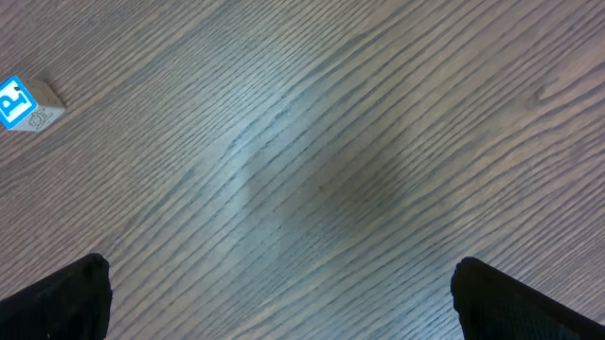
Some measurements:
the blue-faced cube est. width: 4 centimetres
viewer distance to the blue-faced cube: 25 centimetres
